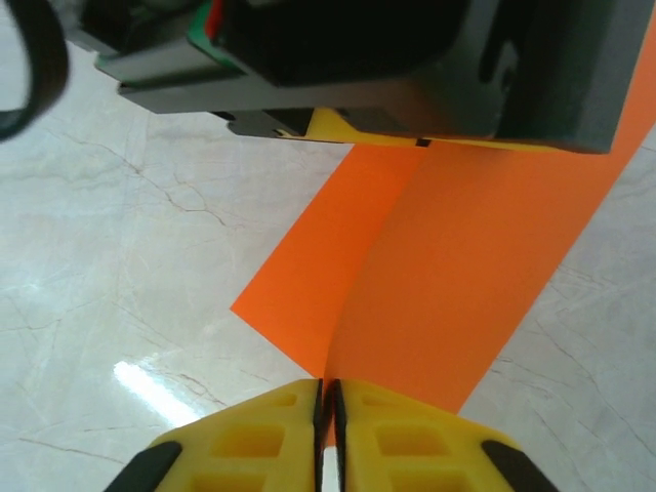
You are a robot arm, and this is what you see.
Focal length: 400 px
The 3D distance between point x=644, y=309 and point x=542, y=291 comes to 3.6 centimetres.
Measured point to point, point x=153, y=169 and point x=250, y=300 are 7.9 centimetres apart.
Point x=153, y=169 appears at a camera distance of 18.8 centimetres.
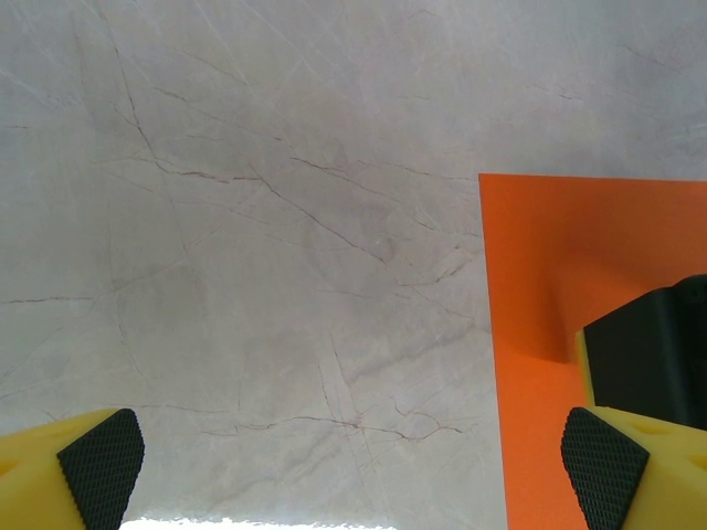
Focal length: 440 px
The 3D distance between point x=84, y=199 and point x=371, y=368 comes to 12.1 centimetres.
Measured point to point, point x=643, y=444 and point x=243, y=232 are 13.2 centimetres apart.
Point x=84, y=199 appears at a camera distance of 14.1 centimetres.
